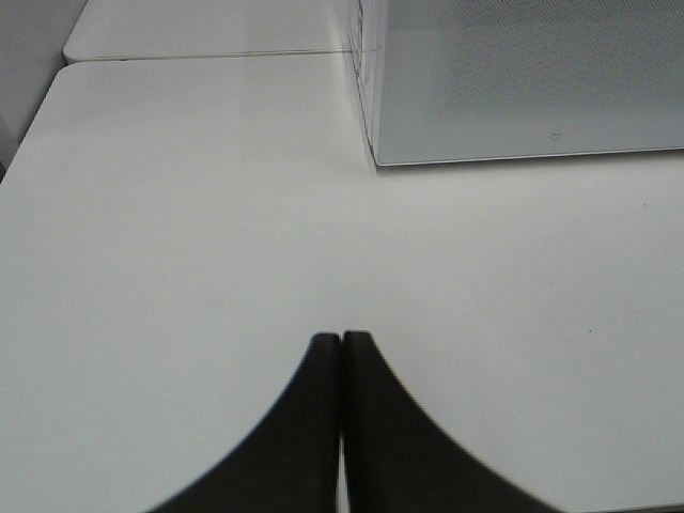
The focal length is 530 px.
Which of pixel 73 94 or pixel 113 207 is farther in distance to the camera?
pixel 73 94

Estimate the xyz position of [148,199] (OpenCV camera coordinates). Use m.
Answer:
(-0.182, -0.032, 0.503)

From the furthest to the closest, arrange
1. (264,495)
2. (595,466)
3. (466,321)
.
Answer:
1. (466,321)
2. (595,466)
3. (264,495)

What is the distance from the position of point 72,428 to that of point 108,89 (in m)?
0.41

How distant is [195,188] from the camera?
0.51 metres

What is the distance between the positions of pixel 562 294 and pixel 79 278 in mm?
395

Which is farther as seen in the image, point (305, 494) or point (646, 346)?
point (646, 346)

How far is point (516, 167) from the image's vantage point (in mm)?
522

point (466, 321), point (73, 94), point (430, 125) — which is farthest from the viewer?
point (73, 94)

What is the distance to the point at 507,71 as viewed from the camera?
0.44 meters

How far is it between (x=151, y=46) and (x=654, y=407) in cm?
66.3

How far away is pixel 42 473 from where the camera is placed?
1.116 feet

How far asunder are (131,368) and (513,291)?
0.30m

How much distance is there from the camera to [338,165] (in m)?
0.53

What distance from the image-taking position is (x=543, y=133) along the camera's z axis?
1.610ft

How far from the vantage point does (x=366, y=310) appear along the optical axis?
417mm

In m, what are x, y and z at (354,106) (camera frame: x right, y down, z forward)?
(0.016, -0.143, 0.593)

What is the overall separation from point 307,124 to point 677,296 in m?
0.38

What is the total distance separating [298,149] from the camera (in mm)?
547

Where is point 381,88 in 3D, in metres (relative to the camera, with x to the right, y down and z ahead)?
(0.035, -0.123, 0.448)

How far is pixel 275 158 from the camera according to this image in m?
0.54

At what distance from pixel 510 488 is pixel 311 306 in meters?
0.36

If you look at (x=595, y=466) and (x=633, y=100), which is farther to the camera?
(x=633, y=100)
